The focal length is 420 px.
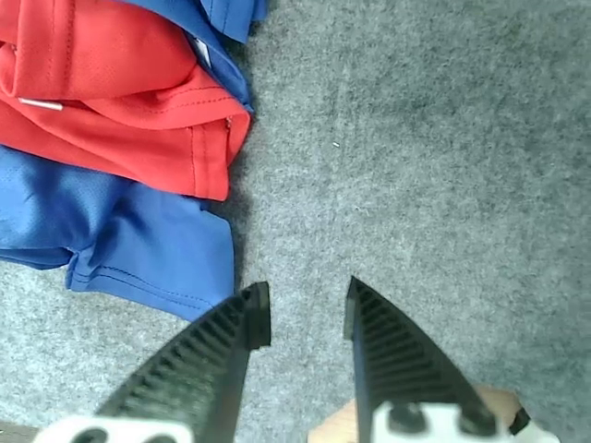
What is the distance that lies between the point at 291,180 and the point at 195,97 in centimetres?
6.6

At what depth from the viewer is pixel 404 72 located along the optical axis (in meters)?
0.209

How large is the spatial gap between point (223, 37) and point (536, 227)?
19.0 cm

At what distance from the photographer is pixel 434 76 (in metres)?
0.208

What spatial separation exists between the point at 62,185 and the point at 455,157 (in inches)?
7.70

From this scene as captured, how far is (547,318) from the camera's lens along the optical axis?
0.756ft

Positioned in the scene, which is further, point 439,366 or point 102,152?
point 102,152

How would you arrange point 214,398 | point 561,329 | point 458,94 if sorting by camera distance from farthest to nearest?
1. point 561,329
2. point 458,94
3. point 214,398

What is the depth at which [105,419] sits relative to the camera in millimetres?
75

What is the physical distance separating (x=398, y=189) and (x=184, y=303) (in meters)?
0.138

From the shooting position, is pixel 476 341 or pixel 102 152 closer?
pixel 102 152

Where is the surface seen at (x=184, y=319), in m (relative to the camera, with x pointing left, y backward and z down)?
(0.067, -0.257, 0.060)

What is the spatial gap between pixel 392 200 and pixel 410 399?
6.02 inches

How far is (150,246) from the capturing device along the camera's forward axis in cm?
24.0

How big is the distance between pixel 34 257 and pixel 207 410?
169 millimetres

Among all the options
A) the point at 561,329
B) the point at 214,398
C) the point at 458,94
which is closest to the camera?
the point at 214,398

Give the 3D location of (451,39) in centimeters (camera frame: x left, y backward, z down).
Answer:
(-7.6, -20.3, -8.9)

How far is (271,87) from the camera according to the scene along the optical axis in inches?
8.55

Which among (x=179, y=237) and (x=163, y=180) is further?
(x=179, y=237)

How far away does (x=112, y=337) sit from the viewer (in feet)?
0.869

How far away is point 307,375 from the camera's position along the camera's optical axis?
25.7 cm

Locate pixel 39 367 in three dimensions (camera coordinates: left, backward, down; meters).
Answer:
(0.168, -0.276, 0.096)

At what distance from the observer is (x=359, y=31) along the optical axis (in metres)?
0.206
